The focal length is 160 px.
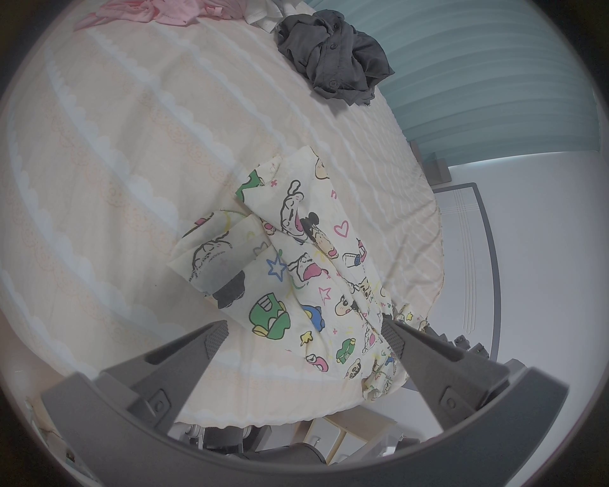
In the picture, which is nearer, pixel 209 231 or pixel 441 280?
pixel 209 231

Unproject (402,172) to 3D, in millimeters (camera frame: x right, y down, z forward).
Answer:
(432, -316, 624)

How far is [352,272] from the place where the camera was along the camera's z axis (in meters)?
0.235

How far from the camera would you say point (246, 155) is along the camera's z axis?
0.514 ft

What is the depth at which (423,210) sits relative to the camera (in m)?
0.655

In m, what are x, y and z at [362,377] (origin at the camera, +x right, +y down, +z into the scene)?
(0.126, 0.292, 0.285)

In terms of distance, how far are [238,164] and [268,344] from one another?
0.188 m

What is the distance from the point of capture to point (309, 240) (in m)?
0.177

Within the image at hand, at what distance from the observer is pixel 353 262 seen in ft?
0.770

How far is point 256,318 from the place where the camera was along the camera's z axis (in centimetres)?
14.0

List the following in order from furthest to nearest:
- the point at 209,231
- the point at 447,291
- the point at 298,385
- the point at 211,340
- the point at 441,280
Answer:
the point at 447,291
the point at 441,280
the point at 298,385
the point at 209,231
the point at 211,340

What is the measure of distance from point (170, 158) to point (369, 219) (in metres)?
0.337

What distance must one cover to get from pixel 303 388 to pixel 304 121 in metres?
0.394

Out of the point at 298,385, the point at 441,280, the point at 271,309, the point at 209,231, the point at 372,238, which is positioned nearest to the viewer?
the point at 209,231

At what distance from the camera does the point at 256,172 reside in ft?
0.486

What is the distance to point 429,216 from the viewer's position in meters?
0.674

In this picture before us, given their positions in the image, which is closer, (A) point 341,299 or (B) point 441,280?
(A) point 341,299

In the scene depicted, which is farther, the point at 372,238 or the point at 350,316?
the point at 372,238

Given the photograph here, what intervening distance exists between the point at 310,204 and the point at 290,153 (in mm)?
79

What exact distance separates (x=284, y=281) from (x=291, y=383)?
138 millimetres

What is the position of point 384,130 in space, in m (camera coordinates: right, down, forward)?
(0.333, -0.470, 0.554)

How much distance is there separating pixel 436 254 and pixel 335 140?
669mm

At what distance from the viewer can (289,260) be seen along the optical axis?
162mm
